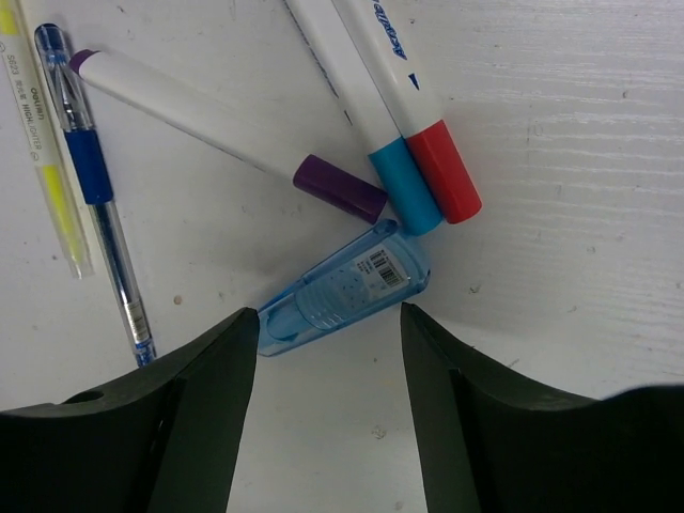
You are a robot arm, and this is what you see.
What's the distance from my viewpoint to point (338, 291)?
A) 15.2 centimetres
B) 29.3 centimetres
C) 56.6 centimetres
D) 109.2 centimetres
A) 15.2 centimetres
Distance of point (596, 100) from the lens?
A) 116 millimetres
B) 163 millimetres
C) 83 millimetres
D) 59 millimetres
A) 116 millimetres
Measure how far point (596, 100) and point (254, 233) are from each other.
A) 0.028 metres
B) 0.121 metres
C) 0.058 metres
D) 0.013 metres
B) 0.121 metres
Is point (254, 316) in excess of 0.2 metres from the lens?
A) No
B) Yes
A) No
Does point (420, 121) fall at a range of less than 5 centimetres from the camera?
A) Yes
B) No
B) No
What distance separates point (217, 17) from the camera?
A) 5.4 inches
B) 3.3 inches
A) 5.4 inches
